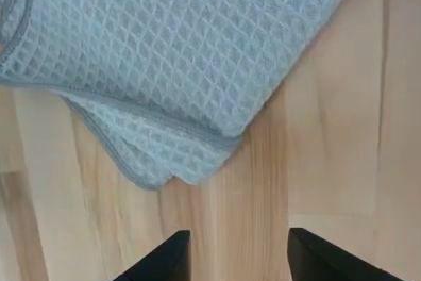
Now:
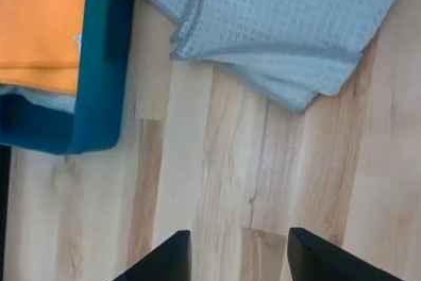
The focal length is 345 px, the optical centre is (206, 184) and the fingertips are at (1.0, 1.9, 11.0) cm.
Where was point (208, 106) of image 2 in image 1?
[76, 151]
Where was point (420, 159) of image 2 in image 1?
[371, 184]
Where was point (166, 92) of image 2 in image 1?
[15, 132]
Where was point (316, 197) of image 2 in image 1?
[243, 252]
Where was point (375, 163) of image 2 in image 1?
[312, 199]
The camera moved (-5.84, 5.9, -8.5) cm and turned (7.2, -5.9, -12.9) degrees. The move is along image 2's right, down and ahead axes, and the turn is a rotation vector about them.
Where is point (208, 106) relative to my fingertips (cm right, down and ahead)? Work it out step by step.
In image 1: (76, 151)
Lens distortion: small
Corrected for the turn = (76, 151) rotated by (-7.2, 5.9, 12.9) degrees = (121, 171)
Parallax in x = 121 - 208 = -87 px
Pixels from centre = 121 - 206 = -85 px
Depth = (focal length × move right - pixels from centre × move ahead) / parallax = (345 × (-5.84) - (-85) × (-8.5)) / (-87) = (-2014.8 - 722.5) / (-87) = -2737.3 / (-87) = 31.5 cm
Right of the camera ≈ 0.3 cm
Down from the camera ≈ -7.0 cm
From the fingertips = (right, down, depth) - fingertips = (0.3, -7.0, 31.5) - (1.0, 1.9, 11.0) = (-0.7, -8.9, 20.5) cm
Between the fingers? no
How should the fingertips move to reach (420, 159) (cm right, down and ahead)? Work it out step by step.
In image 1: (371, 184)
Lens distortion: small
Corrected for the turn = (371, 184) rotated by (-7.2, 5.9, 12.9) degrees = (410, 272)
Parallax in y = 272 - 159 = 113 px
Pixels from centre = 272 - 184 = 88 px
Depth = (focal length × move down - pixels from centre × move ahead) / parallax = (345 × 5.9 - 88 × (-8.5)) / 113 = (2035.5 - (-748)) / 113 = 2783.5 / 113 = 24.6 cm
Right of the camera ≈ 15.4 cm
Down from the camera ≈ -1.8 cm
From the fingertips = (right, down, depth) - fingertips = (15.4, -1.8, 24.6) - (1.0, 1.9, 11.0) = (14.4, -3.7, 13.6) cm
Between the fingers? no
